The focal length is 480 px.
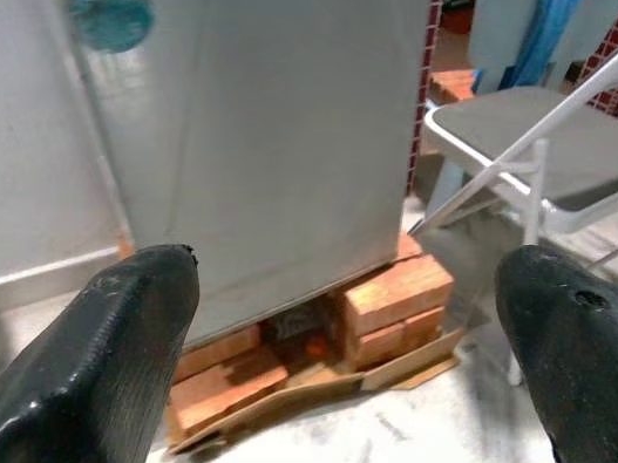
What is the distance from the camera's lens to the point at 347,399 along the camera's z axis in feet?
3.039

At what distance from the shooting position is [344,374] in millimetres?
956

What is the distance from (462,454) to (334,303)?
356mm

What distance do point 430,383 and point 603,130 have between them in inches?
23.64

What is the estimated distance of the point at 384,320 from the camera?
87.5cm

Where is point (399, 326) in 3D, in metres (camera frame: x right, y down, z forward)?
(0.171, 0.179, 0.899)

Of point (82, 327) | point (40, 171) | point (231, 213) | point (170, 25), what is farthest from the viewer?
point (40, 171)

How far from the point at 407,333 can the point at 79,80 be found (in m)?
0.702

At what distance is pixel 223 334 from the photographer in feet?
2.543

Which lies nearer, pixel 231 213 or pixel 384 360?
pixel 231 213

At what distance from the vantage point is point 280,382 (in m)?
0.892

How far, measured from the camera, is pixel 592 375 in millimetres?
68

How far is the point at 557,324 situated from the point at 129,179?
53.4 cm

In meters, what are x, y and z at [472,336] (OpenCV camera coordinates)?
(0.359, 0.232, 1.044)

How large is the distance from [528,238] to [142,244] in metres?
0.596

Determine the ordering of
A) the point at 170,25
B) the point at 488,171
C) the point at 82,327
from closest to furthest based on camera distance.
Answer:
the point at 82,327, the point at 170,25, the point at 488,171

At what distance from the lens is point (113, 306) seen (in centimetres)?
6.9

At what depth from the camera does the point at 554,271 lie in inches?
3.39

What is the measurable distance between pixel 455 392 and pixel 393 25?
27.26 inches

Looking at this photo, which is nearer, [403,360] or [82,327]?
[82,327]

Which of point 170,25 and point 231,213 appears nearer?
point 170,25

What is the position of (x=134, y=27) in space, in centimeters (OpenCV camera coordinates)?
(-16.6, -19.4, 46.1)

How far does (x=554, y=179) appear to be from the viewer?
2.594 ft
